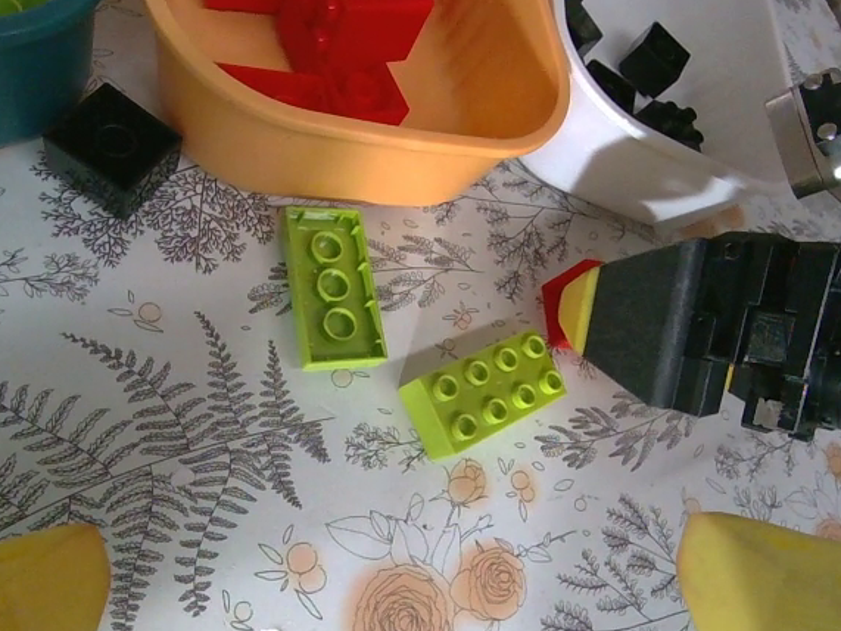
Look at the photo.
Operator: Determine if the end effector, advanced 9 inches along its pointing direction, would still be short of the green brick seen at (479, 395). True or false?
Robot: False
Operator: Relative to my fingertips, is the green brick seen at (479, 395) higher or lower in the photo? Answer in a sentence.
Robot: In the photo, the green brick seen at (479, 395) appears higher than the fingertips.
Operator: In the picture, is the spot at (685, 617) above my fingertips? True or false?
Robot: False.
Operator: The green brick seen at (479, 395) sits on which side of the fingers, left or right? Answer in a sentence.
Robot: Relative to the end effector, the green brick seen at (479, 395) falls on the right.
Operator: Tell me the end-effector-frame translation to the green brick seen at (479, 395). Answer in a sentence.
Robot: The gripper should go 1.4 inches to the right, 1.8 inches down and 4.8 inches forward.
